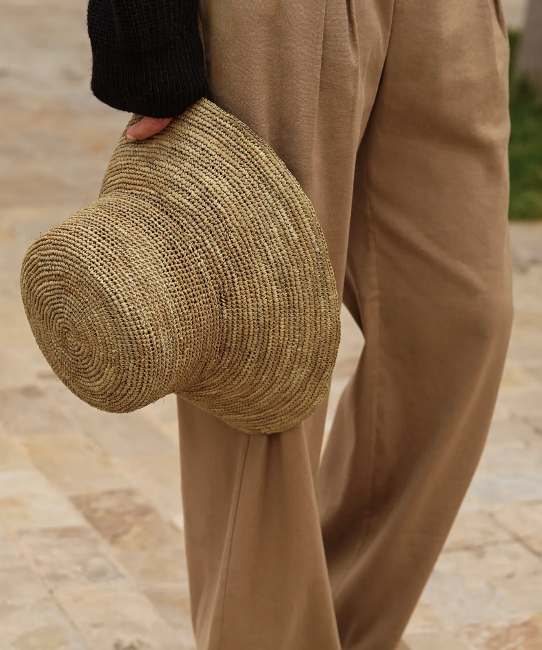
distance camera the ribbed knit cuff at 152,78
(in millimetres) About 1519 mm.
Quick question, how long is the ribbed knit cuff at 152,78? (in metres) About 0.108 m.
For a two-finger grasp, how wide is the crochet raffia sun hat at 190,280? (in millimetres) About 292 mm.
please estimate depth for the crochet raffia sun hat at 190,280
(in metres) About 1.523 m.
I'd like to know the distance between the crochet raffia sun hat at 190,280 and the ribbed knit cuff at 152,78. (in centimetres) About 19.4 cm.
